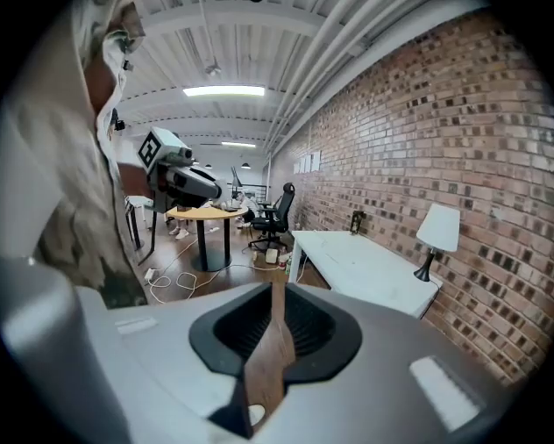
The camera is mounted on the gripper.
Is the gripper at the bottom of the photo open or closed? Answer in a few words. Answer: Can't tell for sure
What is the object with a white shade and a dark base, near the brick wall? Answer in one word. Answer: Lamp
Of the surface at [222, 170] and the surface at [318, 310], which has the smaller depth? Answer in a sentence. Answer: The surface at [318, 310] is nearer the lens.
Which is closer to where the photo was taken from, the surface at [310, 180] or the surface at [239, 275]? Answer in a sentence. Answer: The surface at [239, 275] is closer to the camera.
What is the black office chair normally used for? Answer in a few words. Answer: Sitting on
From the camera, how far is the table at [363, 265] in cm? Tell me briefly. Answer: Maybe 56.0 centimeters.
